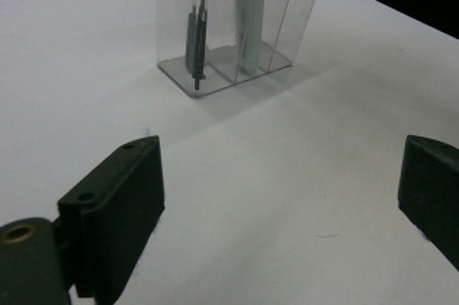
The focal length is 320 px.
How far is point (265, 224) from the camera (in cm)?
18.0
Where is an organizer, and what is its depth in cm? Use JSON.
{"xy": [237, 2], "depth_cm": 21.5}
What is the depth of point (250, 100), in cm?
26.5
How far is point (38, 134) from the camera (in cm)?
19.2
